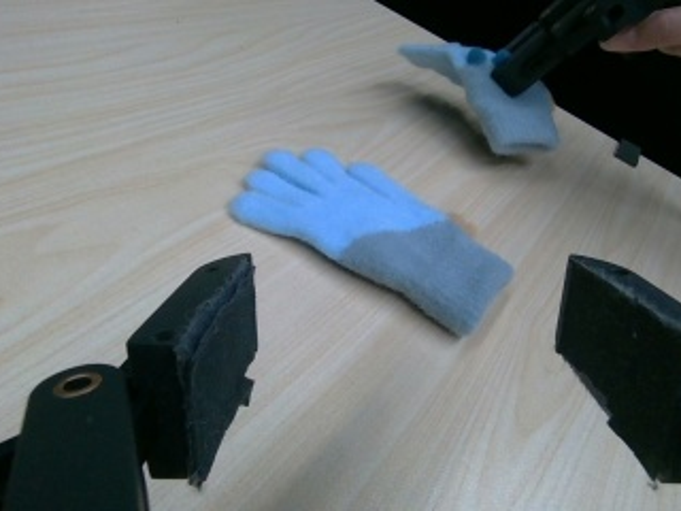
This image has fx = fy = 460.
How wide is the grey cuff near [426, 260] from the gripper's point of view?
About 2.3 inches.
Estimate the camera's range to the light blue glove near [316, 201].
About 8.8 inches.
